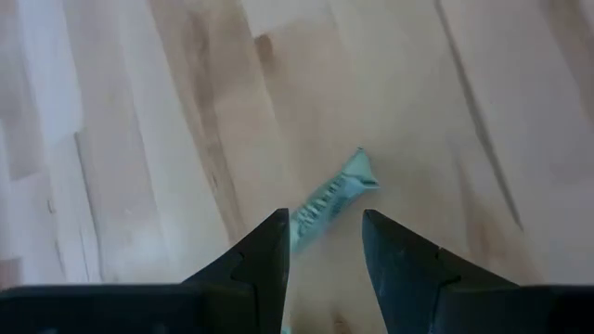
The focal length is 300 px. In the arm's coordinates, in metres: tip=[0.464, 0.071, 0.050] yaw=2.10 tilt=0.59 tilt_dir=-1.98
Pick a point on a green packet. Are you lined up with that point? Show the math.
Green packet: at (327, 199)
Where the gripper would land: (347, 218)
Gap right in the picture ≈ -0.007 m
Gap up in the picture ≈ 0.009 m
Picture right, in the arm's axes = (cos(yaw), sin(yaw)) = (cos(2.10), sin(2.10)) = (-0.505, 0.863)
Picture up, in the arm's axes = (-sin(yaw), cos(yaw)) = (-0.863, -0.505)
Move = gap right × picture right + gap up × picture up = -0.007 × (-0.505, 0.863) + 0.009 × (-0.863, -0.505) = (-0.004, -0.011) m
New position = tip + move = (0.464, 0.071) + (-0.004, -0.011) = (0.460, 0.060) m
Distance to move = √((-0.004)² + (-0.011)²) = 0.012 m
Lined up (within 0.02 m)? 0.012 < 0.02, so yes
